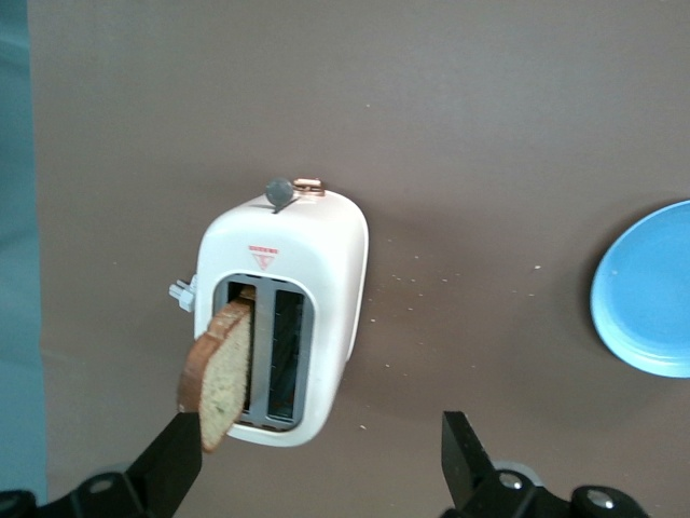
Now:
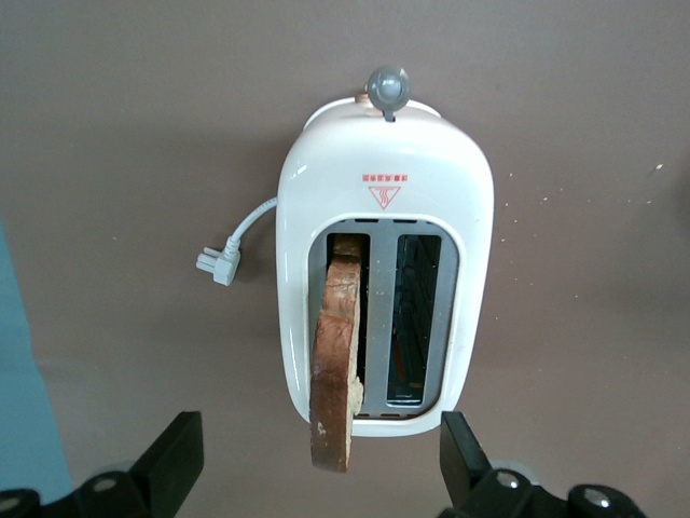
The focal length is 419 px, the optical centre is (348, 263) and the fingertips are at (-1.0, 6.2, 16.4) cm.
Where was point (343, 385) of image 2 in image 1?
[199, 381]
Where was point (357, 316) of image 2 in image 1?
[239, 342]
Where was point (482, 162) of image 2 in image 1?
[347, 247]
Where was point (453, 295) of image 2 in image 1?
[310, 339]
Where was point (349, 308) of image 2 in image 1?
[221, 332]
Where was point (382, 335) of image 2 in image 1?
[263, 361]
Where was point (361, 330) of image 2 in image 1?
[251, 356]
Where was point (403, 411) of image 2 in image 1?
[278, 425]
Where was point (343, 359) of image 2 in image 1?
[202, 364]
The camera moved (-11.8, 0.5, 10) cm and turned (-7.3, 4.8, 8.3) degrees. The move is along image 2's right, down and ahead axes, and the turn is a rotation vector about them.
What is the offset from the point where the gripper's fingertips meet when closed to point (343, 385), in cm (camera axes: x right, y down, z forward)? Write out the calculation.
Match in image 1: (199, 381)
Lens distortion: small
Without the rotation = (199, 381) rotated by (7.3, -4.8, -8.3) degrees = (179, 351)
Shift in x = 179 − 343 = -164 px
Pixels from centre = 179 − 348 = -169 px
Depth = (focal length × move right − pixels from centre × move ahead) ÷ shift = (419 × (-11.8) − (-169) × 10) ÷ (-164) = (-4944.2 − (-1690)) ÷ (-164) = -3254.2 ÷ (-164) = 19.8 cm
Right of the camera = (x − centre x) × depth ÷ focal length = (343 − 348) × 19.8 ÷ 419 = -0.2 cm
Down from the camera = (y − centre y) × depth ÷ focal length = (385 − 263) × 19.8 ÷ 419 = 5.8 cm
Offset = (right, down, depth) − fingertips = (-0.2, 5.8, 19.8) − (-1.0, 6.2, 16.4) = (0.8, -0.4, 3.4) cm
Would closing now pinch that exact spot? no
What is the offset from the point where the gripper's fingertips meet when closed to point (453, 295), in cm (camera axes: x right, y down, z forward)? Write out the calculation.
Match in image 1: (310, 339)
Lens distortion: small
Without the rotation = (310, 339) rotated by (7.3, -4.8, -8.3) degrees = (283, 293)
Shift in x = 283 − 453 = -170 px
Pixels from centre = 283 − 348 = -65 px
Depth = (focal length × move right − pixels from centre × move ahead) ÷ shift = (419 × (-11.8) − (-65) × 10) ÷ (-170) = (-4944.2 − (-650)) ÷ (-170) = -4294.2 ÷ (-170) = 25.3 cm
Right of the camera = (x − centre x) × depth ÷ focal length = (453 − 348) × 25.3 ÷ 419 = 6.3 cm
Down from the camera = (y − centre y) × depth ÷ focal length = (295 − 263) × 25.3 ÷ 419 = 1.9 cm
Offset = (right, down, depth) − fingertips = (6.3, 1.9, 25.3) − (-1.0, 6.2, 16.4) = (7.3, -4.3, 8.9) cm
Would closing now pinch that exact spot? no
